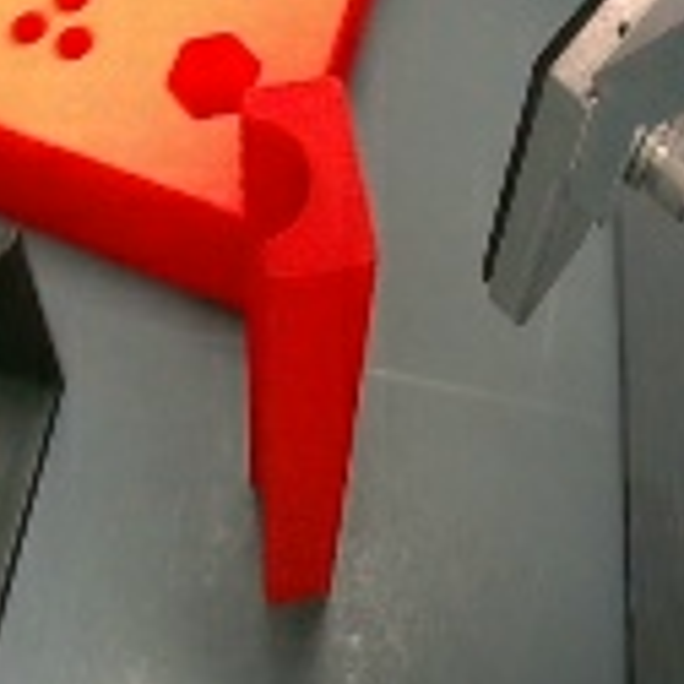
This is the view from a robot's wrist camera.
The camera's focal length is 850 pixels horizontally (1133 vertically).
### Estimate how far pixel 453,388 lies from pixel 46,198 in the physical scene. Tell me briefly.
approx 6.6 inches

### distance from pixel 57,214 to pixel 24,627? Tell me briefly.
Just about 4.6 inches.

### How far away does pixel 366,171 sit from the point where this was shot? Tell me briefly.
It's about 14.5 inches away.

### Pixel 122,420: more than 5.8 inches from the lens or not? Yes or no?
Yes.

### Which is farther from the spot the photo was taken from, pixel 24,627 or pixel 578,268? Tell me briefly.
Pixel 578,268 is further away.

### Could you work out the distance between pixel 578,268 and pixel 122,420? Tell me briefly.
Around 7.4 inches.

